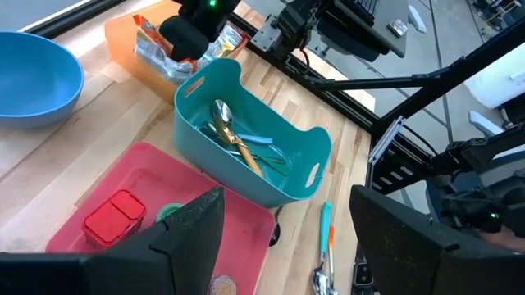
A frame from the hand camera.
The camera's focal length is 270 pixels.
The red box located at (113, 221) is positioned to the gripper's left.
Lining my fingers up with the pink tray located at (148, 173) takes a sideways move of 20.6 centimeters left.
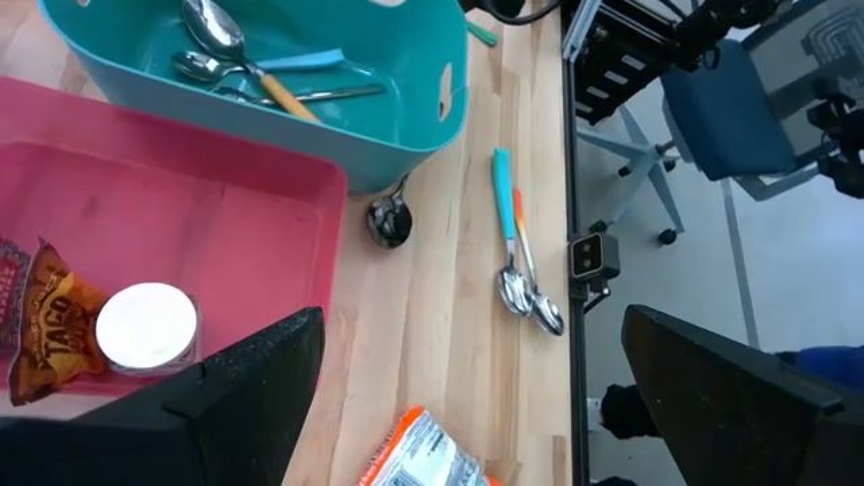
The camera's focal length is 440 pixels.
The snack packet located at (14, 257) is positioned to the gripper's left.
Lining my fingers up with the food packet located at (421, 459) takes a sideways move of 2.1 centimeters left.
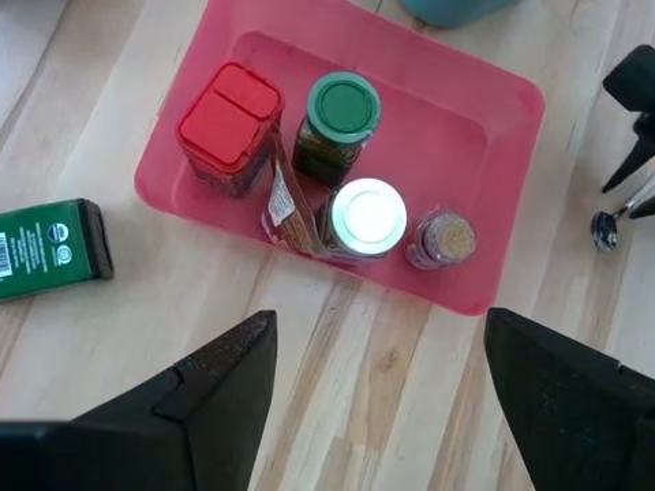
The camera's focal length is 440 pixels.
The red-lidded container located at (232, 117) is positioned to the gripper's left.
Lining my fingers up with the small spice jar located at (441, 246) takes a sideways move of 5.9 centimeters right.
